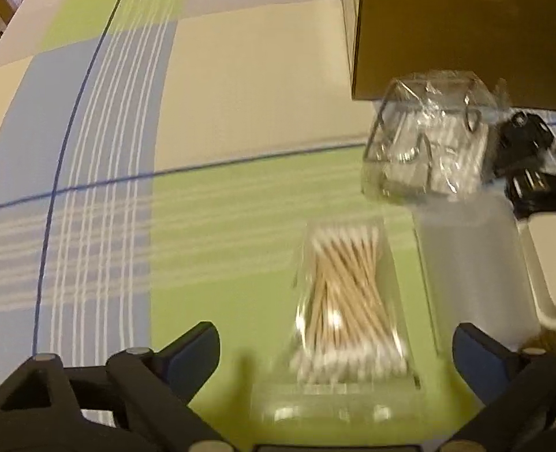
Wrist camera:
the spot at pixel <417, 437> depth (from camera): 17.0 cm
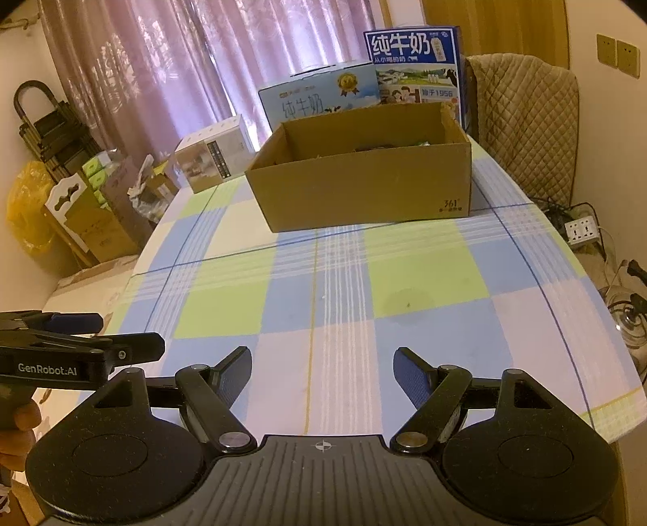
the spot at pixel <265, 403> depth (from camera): 30.9 cm
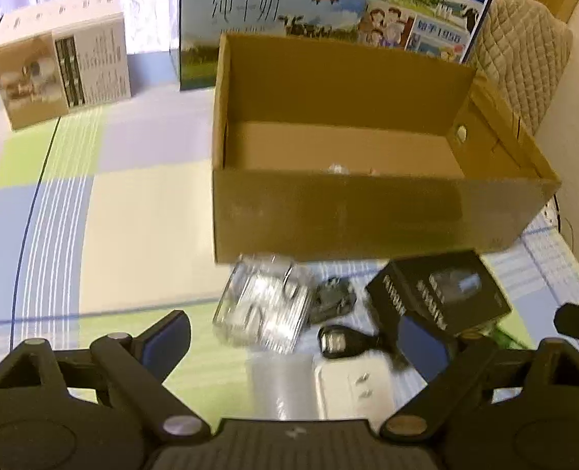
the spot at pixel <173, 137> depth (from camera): 44.5 cm
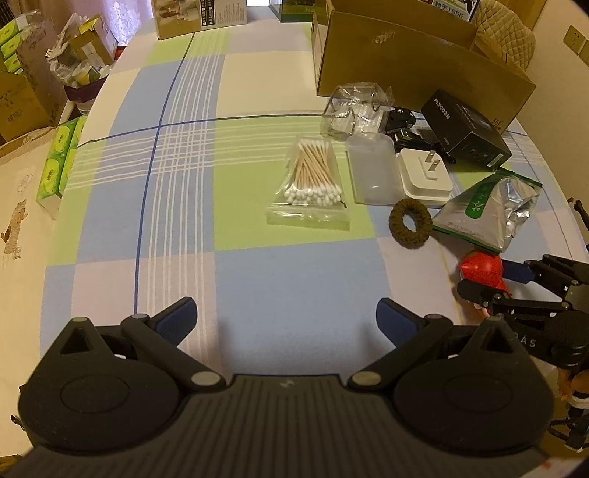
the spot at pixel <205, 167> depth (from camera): 27.0 cm
